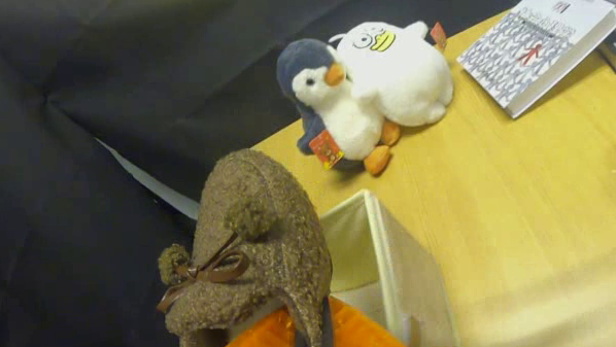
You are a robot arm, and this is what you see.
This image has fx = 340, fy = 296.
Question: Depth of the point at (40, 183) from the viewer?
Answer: 62.2cm

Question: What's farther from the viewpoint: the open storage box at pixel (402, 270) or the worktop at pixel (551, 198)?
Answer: The worktop

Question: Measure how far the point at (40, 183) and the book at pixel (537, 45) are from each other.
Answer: 102.2cm

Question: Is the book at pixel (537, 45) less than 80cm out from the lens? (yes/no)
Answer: Yes

